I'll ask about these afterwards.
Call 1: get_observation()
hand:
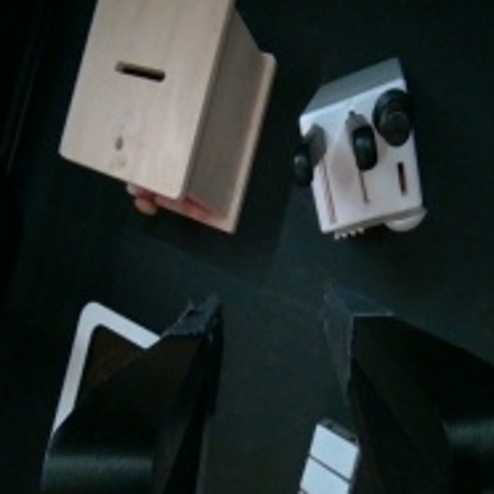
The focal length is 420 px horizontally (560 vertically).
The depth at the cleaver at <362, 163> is 25 cm.
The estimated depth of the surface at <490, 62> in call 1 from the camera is 37 cm.
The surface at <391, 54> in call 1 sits 41 cm from the camera.
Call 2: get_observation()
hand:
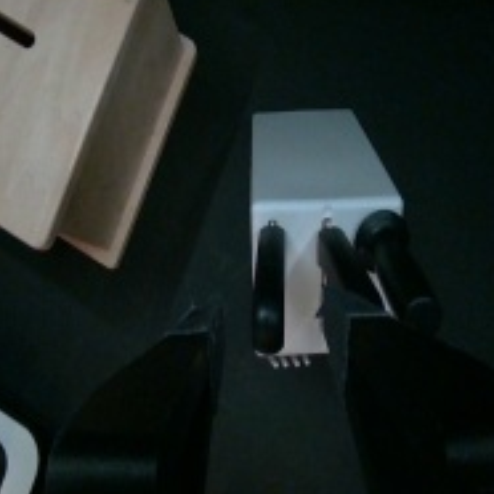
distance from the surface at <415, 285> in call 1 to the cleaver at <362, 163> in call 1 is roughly 16 cm
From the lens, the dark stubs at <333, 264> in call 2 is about 17 cm away.
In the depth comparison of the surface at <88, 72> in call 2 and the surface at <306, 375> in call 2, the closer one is the surface at <88, 72> in call 2.
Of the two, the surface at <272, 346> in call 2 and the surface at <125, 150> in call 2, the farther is the surface at <125, 150> in call 2.
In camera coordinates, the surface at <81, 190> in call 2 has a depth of 26 cm.
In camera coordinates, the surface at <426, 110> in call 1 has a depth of 39 cm.
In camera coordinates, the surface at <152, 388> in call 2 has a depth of 9 cm.
